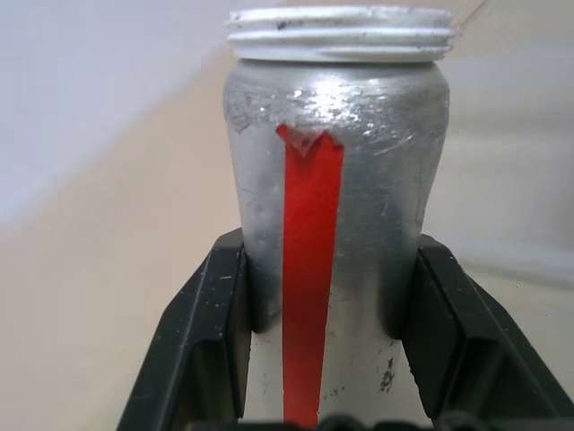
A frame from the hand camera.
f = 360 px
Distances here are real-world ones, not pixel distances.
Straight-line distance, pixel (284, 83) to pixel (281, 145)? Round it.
1 cm
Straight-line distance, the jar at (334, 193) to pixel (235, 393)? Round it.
4 cm
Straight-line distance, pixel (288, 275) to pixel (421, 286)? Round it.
3 cm
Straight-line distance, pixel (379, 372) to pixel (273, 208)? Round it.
5 cm
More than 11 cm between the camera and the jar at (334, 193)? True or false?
false
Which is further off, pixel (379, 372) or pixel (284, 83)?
The farther one is pixel (379, 372).
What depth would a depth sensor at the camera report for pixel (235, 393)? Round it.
I'd say 7 cm.
